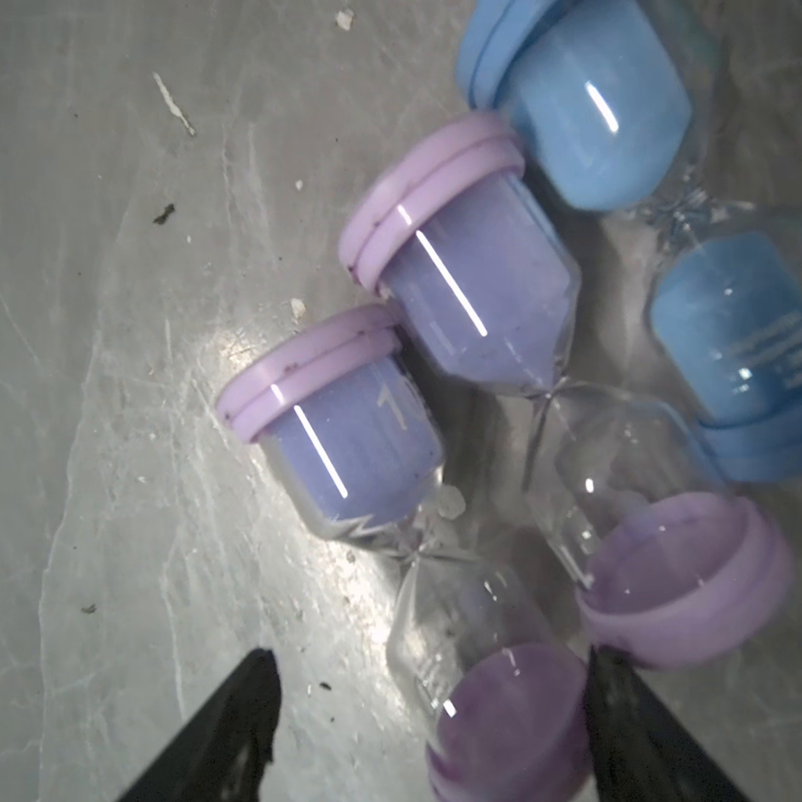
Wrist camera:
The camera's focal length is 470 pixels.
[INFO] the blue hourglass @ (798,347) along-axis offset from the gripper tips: 0.7 inches
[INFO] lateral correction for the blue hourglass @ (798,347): Right
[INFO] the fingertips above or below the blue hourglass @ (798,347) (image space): Below
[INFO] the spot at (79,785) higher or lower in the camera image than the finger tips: Lower
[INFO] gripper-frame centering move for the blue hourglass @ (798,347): 2.5 inches to the right, 2.4 inches up
